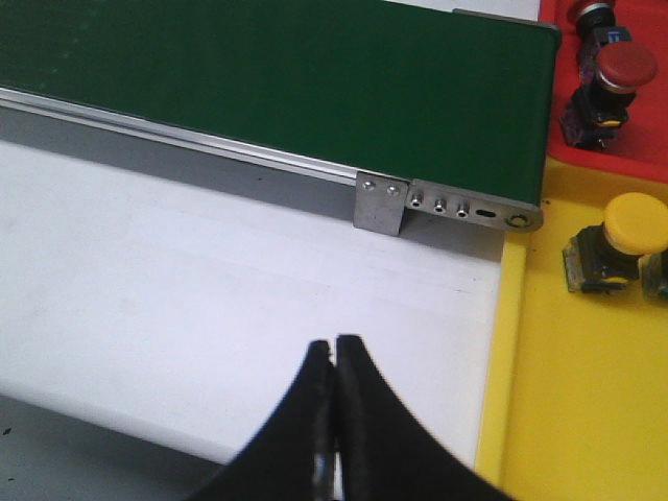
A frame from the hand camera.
Can you tell me whether the yellow button at (637,216) or the red-capped push button at (627,67) is closer to the gripper's fingertips?
The yellow button
For the yellow-capped btn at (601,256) to end up horizontally centred in the image, which way sideways does it need to move?
Left
On screen, must the yellow-capped btn move down or up to reach the red-capped push button at (627,67)?
Up
